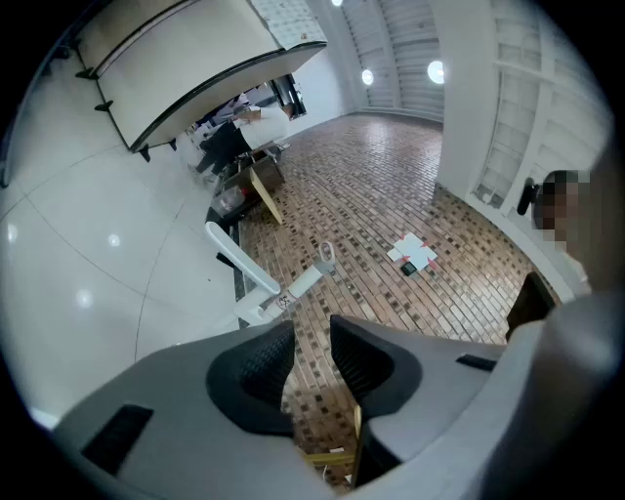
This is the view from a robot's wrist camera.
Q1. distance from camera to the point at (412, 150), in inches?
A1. 69.5

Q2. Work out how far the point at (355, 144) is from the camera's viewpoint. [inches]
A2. 95.0

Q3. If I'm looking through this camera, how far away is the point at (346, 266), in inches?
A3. 43.4

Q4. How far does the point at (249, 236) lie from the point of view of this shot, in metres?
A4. 1.708

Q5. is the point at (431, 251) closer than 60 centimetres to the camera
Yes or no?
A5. No

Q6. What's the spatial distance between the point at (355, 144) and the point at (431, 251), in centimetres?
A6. 249.4

